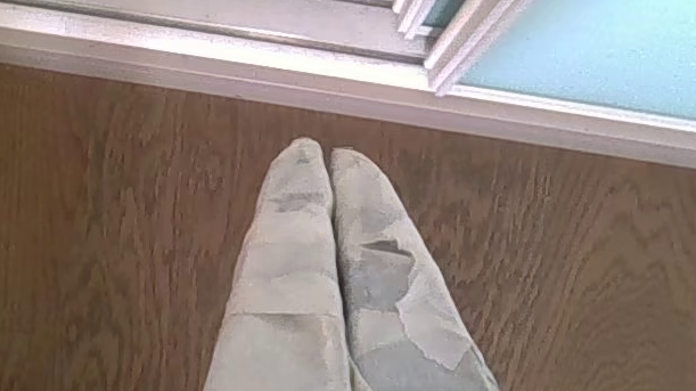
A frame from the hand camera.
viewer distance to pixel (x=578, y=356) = 59.6 cm
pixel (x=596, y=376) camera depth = 59.8 cm
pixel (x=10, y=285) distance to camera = 53.7 cm
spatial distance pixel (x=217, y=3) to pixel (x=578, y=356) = 38.5 cm
